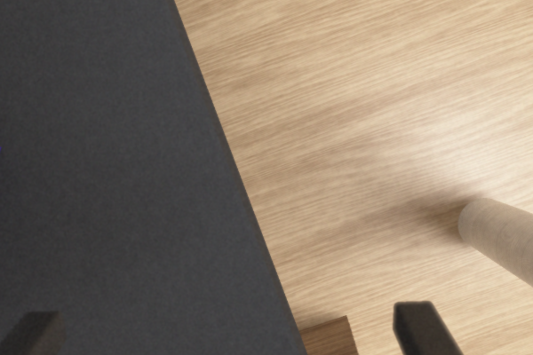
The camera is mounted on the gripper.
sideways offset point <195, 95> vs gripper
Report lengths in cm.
The side-to-side move that centers the gripper on point <195, 95> is 2 cm left.

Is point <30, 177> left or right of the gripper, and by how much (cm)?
The horizontal offset in the image from the tool tip to point <30, 177> is 10 cm left.

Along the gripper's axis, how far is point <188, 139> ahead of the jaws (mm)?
Moving straight along its axis, the tool tip reaches the level of point <188, 139> after 118 mm.

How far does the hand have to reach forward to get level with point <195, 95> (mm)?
Only counting the approach direction, point <195, 95> is forward of the fingertip plane by 121 mm.

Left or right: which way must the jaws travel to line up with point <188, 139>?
Relative to the end effector, point <188, 139> falls on the left.

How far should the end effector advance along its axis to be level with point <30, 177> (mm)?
The axial distance from the jaws to point <30, 177> is 118 mm.

